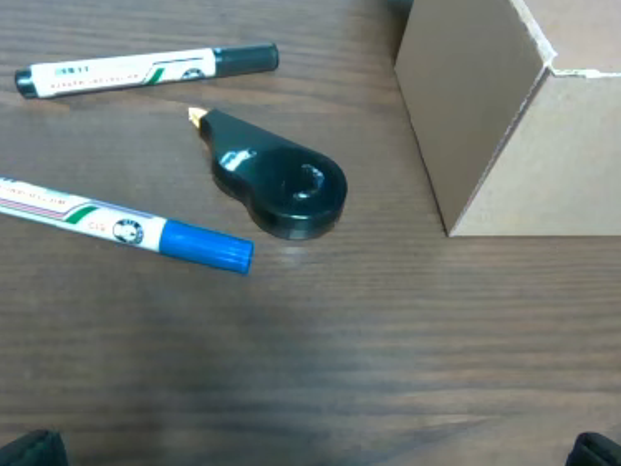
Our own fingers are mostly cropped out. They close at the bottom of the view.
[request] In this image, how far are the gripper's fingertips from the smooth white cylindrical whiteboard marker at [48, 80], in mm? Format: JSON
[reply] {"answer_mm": 253}
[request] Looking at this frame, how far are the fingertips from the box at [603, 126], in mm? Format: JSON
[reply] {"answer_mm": 185}
